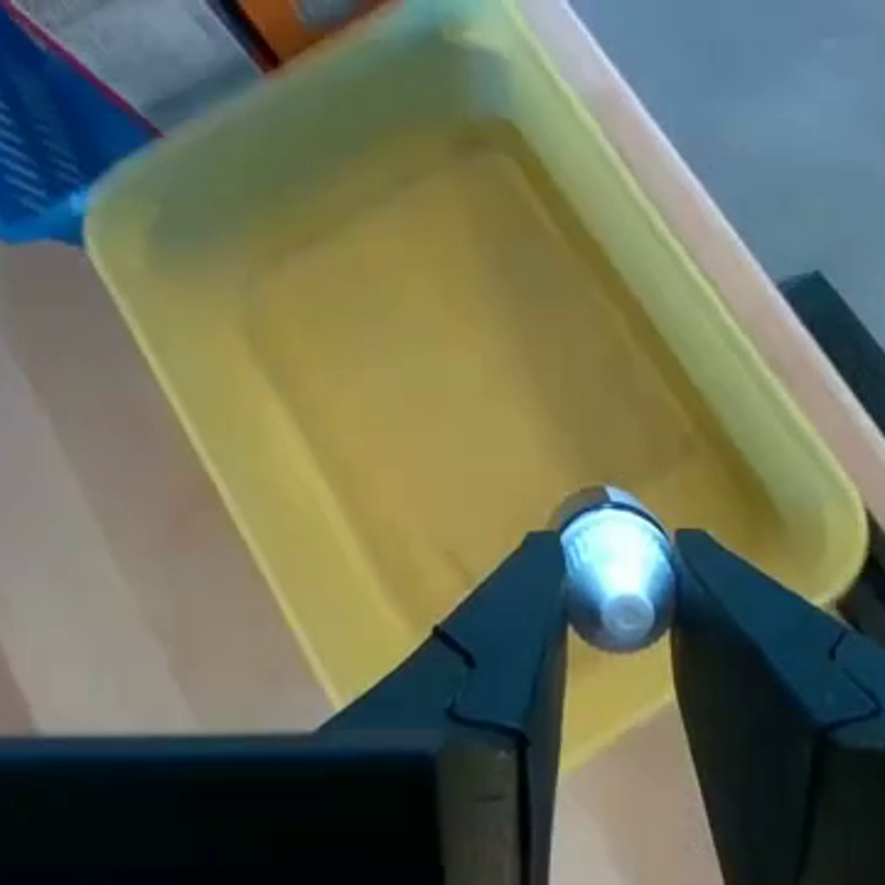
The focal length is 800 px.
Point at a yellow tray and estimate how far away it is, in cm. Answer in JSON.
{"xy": [443, 342], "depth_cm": 26.3}
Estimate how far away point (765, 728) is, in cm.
7.3
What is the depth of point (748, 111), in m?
1.143
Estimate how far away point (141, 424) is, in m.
0.263
